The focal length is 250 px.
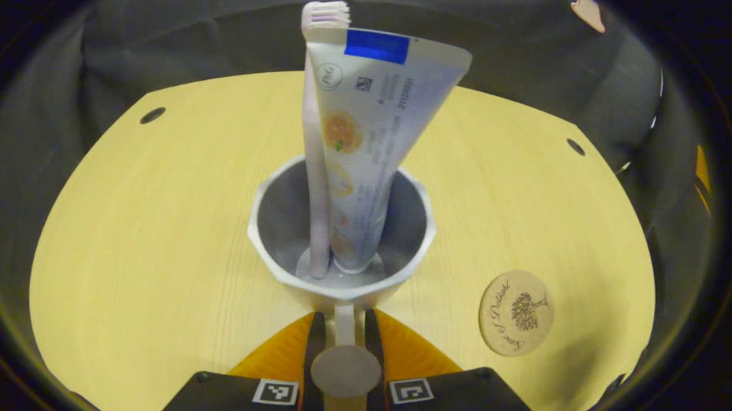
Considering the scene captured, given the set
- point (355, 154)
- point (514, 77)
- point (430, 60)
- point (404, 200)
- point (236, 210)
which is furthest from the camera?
point (514, 77)

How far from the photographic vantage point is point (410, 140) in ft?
0.28

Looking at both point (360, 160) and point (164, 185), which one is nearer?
point (360, 160)

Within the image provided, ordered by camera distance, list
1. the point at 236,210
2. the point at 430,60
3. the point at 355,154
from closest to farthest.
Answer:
the point at 430,60
the point at 355,154
the point at 236,210

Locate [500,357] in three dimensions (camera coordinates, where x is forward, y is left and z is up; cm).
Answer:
(15.0, -12.1, -14.5)

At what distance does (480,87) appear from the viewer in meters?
0.45

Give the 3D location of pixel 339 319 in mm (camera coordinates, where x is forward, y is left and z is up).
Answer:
(99, 11, -58)

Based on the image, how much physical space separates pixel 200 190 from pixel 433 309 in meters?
0.27

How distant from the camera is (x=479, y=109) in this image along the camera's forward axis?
1.261 feet

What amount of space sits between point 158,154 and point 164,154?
0.044ft

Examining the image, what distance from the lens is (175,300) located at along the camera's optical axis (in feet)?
0.48

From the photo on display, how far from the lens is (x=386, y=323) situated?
0.401 feet

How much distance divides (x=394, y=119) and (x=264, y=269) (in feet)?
0.56

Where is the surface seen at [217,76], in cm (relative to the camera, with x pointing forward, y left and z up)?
(43.3, 34.3, 36.0)

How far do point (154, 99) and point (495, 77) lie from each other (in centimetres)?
77.6

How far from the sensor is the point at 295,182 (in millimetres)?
121

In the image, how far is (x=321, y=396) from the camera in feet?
0.21

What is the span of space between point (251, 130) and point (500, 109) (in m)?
0.45

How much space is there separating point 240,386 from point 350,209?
9.6cm

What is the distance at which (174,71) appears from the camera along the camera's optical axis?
38.5 cm

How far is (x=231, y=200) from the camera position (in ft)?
0.72

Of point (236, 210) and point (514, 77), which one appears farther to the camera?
point (514, 77)

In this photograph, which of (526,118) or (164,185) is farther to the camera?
(526,118)
